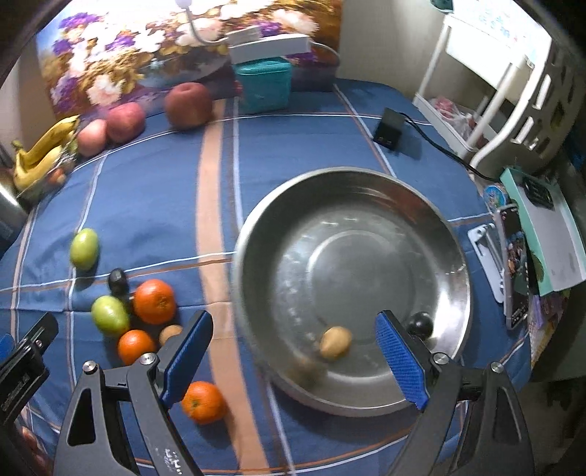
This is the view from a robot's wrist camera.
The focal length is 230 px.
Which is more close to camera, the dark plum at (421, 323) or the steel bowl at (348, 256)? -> The dark plum
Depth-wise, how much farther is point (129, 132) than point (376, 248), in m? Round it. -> 0.04 meters
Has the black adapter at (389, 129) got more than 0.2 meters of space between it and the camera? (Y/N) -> Y
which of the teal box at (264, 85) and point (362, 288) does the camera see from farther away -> The teal box at (264, 85)
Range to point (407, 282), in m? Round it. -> 0.21 meters
